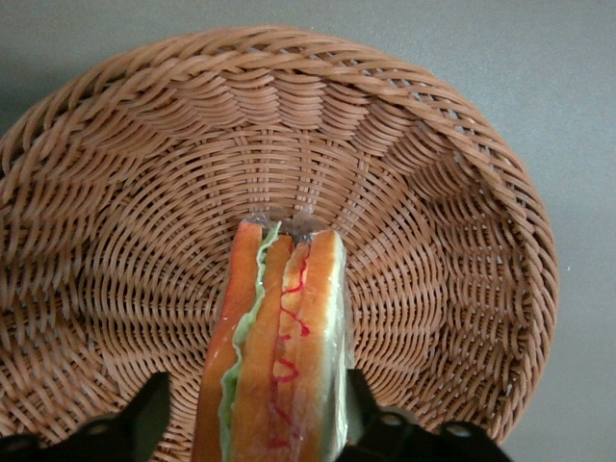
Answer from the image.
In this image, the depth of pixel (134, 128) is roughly 16 centimeters.
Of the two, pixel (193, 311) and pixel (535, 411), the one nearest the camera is pixel (193, 311).
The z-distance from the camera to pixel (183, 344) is 22 centimeters.
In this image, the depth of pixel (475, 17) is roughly 19 centimeters.
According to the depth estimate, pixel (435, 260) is 22 centimeters from the camera.
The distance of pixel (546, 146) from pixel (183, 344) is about 24 centimeters.
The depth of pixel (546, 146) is 22 centimeters.
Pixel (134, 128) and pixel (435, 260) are 17 centimeters apart.
